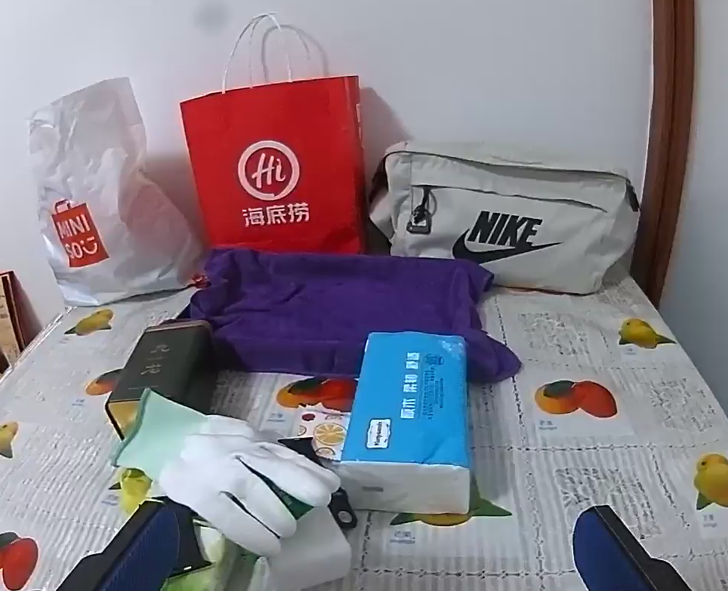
dist pixel x=72, y=429 to the dark tin @ x=164, y=366 (cm)? A rough figure will do. Number only. (Use 'can't see it' if it's out of view.) 15
I'd like the distance from the camera to the mint cuff. Measure in cm. A rough figure will do. Number only. (Use 'can't see it' if it's out of view.) 33
Give the pixel coordinates of the purple towel. (Use 'can't see it' if it's out of view.) x=337, y=306
What's the depth to pixel x=699, y=152 (cm)? A rough figure will do. Number only. 57
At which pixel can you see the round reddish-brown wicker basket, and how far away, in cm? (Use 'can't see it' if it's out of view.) can't see it
Does the camera see the red paper bag from a shorter distance than pixel x=421, y=352? Return a boolean. (Use 'can't see it' if it's out of view.) false
